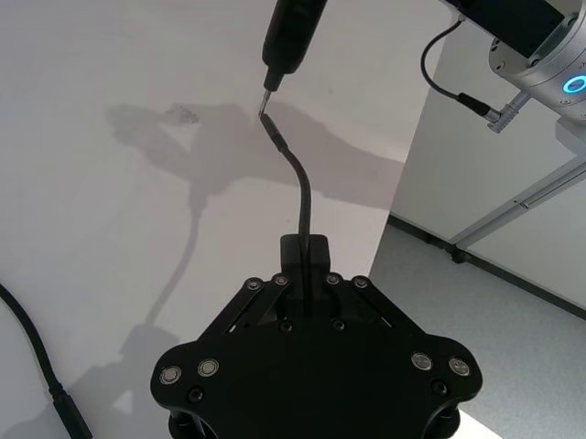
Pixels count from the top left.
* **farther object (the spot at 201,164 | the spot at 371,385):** the spot at 201,164
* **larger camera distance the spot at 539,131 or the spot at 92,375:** the spot at 539,131
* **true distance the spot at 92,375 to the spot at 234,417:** 0.165 m
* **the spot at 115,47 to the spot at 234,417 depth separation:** 0.279 m
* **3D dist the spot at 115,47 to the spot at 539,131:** 0.897 m
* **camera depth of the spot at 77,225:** 0.255 m
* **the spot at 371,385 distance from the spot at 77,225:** 0.238 m
